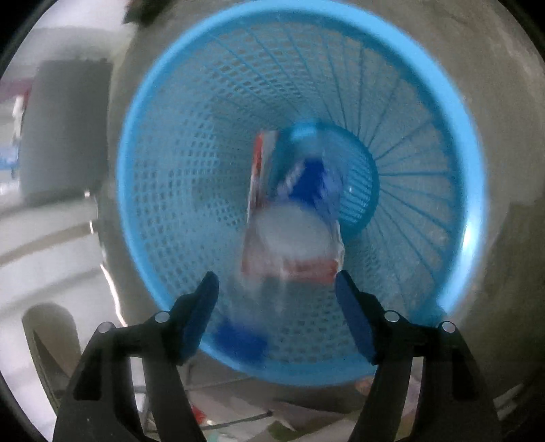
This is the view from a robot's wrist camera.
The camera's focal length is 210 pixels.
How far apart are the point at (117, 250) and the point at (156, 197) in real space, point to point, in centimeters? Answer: They're about 41.0 cm apart.
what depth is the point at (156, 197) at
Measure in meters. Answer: Its depth is about 0.189 m.
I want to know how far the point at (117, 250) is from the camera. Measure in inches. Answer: About 17.4 in.
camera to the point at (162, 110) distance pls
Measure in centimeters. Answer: It's 15.0 cm away.
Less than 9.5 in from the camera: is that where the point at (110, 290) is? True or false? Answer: False.
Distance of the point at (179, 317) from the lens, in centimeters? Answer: Around 7.0 cm.
